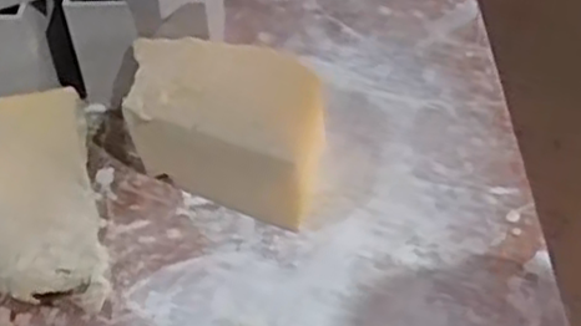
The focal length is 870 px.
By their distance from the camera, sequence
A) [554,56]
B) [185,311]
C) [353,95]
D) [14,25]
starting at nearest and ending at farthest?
[185,311] → [14,25] → [353,95] → [554,56]

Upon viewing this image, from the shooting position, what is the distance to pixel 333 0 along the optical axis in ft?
2.67

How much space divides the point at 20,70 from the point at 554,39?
0.91 m

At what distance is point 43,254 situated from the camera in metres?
0.60

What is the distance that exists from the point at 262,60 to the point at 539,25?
0.79m

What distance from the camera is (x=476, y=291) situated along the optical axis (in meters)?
0.61

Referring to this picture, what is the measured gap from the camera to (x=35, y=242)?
0.60 m

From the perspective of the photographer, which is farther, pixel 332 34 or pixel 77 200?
pixel 332 34

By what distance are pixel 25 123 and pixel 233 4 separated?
0.26m

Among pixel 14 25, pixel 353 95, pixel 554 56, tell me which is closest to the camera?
pixel 14 25

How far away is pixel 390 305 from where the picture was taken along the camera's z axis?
59.9cm

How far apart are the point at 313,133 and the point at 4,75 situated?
26.9cm

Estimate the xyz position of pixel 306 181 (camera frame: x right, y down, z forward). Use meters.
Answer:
(0.011, 0.012, 0.610)

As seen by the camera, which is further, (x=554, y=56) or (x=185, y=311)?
(x=554, y=56)

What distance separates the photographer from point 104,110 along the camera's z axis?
2.405 feet

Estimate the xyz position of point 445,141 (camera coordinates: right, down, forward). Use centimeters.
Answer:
(12.1, -1.7, 69.2)

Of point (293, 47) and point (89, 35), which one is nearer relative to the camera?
point (89, 35)

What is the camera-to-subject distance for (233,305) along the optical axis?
60.1cm

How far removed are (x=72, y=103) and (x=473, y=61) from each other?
13.21 inches

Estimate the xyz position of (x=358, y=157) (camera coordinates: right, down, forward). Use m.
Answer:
(0.052, -0.005, 0.682)

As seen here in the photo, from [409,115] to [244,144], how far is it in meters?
0.17

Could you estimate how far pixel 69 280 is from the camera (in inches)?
23.63

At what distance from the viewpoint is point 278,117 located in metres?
0.62
